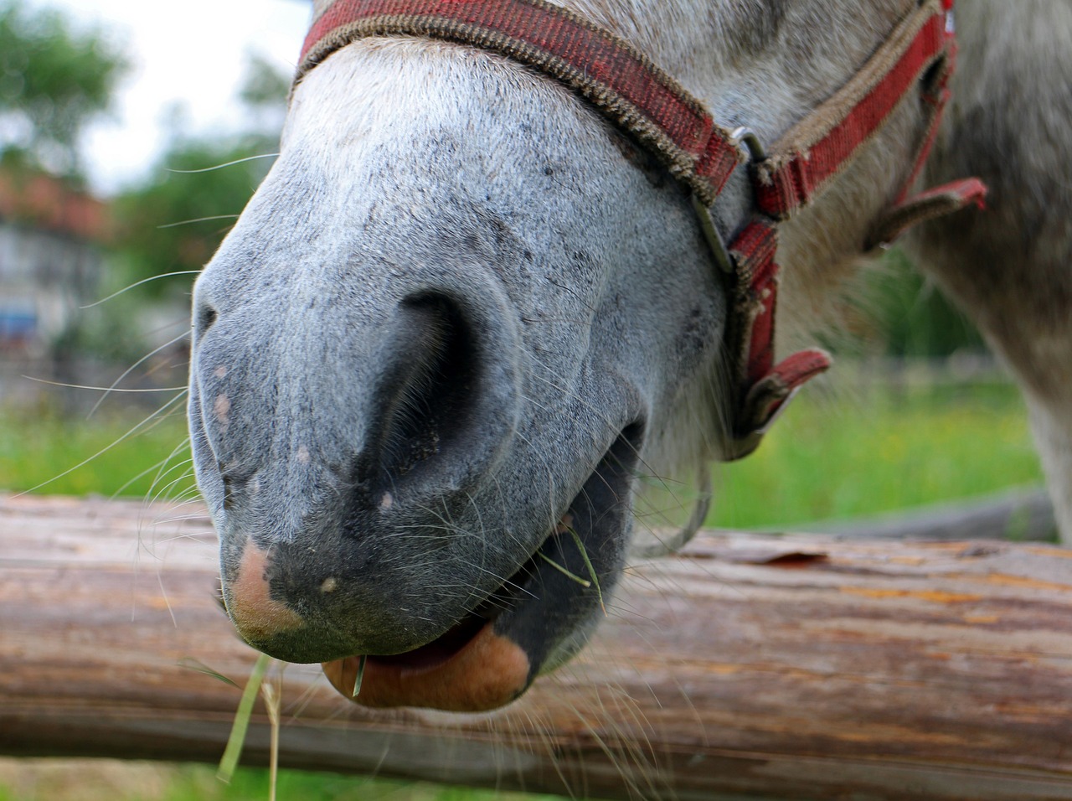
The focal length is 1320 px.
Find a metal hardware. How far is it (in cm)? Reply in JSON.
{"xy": [713, 237], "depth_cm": 50.4}
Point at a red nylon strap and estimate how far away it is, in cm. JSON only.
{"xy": [759, 341], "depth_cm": 56.5}
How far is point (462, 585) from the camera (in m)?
0.429
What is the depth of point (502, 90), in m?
0.445
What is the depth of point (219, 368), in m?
0.414
